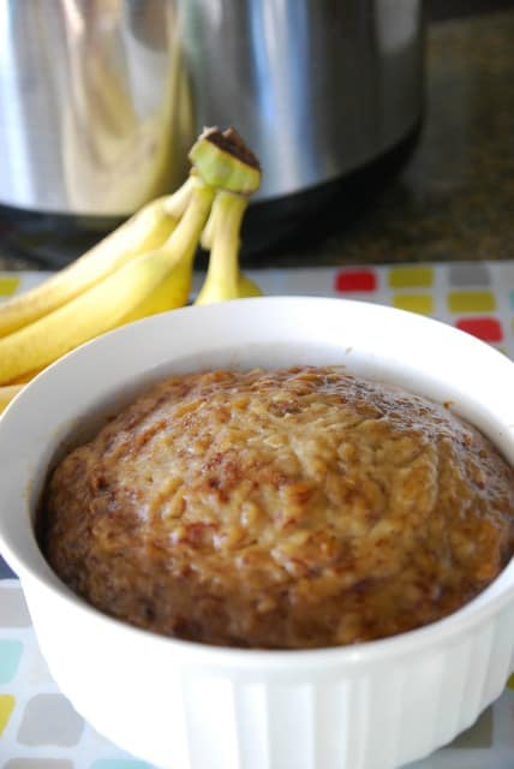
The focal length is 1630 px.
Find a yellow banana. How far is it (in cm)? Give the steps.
Location: (225, 251)
Opposite edges: (223, 300), (226, 191)
Size in pixels = √((226 − 223)² + (300 − 191)²) = 109 px
Physical size ≈ 6.4 cm
Distance from the camera = focal length × physical size ÷ size in pixels = 1630 × 6.4 ÷ 109 = 95.7 cm
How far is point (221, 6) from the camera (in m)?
1.019
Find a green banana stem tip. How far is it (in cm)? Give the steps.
Location: (226, 161)
Opposite edges: (198, 138), (257, 188)
Size in pixels = √((257 − 198)² + (188 − 138)²) = 77 px
Physical size ≈ 4.3 cm
Distance from the camera = focal length × physical size ÷ size in pixels = 1630 × 4.3 ÷ 77 = 91.0 cm
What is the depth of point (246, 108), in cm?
106.6
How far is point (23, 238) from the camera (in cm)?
115.8
